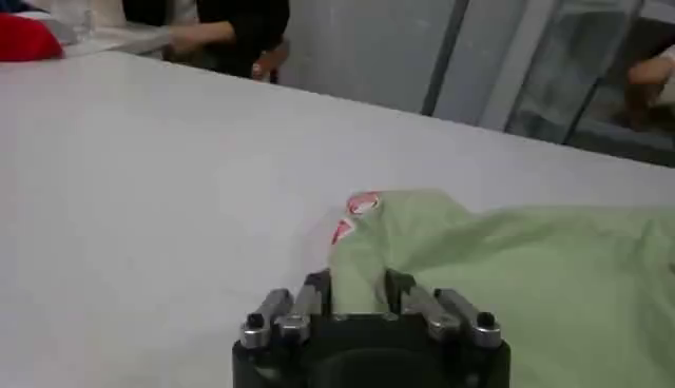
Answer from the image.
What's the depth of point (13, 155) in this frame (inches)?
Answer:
Point (13, 155) sits about 11.0 inches away.
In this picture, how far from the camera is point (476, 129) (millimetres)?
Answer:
It's 575 millimetres away.
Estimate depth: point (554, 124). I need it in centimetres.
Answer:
I'd say 121.2 centimetres.
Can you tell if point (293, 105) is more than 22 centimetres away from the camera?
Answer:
Yep.
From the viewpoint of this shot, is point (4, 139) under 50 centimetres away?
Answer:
Yep.
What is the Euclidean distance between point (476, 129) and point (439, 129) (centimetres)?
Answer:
Approximately 7.9 centimetres.
